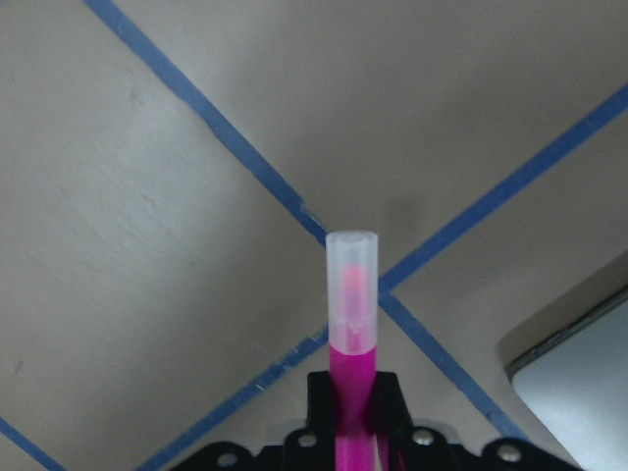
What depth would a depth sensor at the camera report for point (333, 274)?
Point (333, 274) sits about 146mm away.
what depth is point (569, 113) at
It's 215mm away.
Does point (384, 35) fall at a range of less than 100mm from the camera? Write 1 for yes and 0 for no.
0
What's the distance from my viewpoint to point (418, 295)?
It's about 247mm away.
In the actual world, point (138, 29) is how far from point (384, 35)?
About 116mm apart.
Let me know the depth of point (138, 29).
215mm.
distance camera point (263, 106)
Roughly 222mm.
